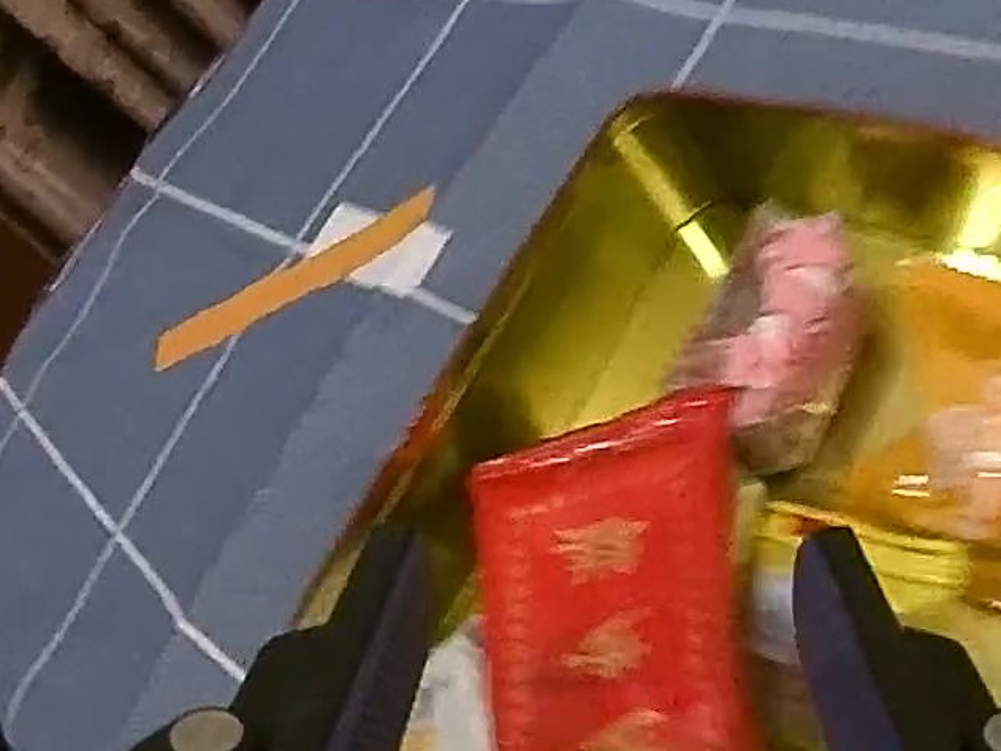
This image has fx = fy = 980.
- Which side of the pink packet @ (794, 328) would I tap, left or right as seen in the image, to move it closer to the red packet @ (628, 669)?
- Right
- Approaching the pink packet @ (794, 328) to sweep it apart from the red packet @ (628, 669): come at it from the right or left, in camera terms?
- Left
